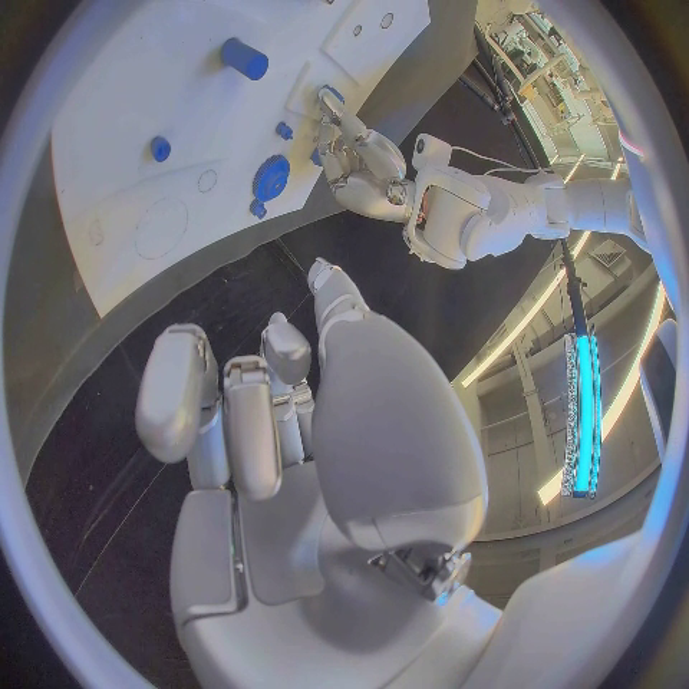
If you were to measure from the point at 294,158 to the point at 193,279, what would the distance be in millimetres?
220

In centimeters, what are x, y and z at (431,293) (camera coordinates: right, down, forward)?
(52.7, -23.1, 100.6)

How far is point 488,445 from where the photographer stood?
2324 mm

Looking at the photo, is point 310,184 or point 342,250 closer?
point 310,184

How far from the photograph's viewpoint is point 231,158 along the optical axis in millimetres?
156

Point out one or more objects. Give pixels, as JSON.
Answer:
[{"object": "board", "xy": [160, 231]}]

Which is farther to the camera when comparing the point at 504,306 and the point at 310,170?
the point at 504,306

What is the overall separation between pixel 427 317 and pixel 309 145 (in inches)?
39.39

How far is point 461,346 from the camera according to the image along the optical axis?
3.591ft

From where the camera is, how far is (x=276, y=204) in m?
0.30

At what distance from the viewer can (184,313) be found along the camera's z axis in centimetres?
64.7

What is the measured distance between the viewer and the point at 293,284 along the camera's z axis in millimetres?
910

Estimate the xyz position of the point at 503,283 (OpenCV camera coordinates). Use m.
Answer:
(1.015, -0.301, 0.913)

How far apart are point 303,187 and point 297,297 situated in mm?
611

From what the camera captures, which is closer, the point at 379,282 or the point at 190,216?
the point at 190,216

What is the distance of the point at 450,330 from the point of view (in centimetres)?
106.7

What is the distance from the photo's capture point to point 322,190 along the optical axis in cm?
40.6

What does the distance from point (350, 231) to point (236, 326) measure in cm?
66.6
